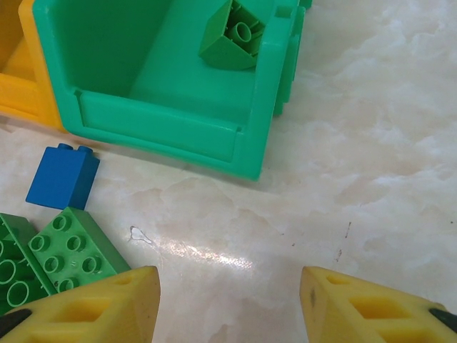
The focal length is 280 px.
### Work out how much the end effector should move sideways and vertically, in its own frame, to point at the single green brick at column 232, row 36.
0.2 centimeters to the right, 7.4 centimeters up

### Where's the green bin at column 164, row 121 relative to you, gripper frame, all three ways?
3.3 centimeters to the left, 3.4 centimeters up, 7.4 centimeters forward

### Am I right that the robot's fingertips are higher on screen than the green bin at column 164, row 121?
No

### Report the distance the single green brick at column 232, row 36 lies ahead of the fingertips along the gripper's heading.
About 13.1 centimeters

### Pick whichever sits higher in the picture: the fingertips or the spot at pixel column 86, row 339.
The fingertips

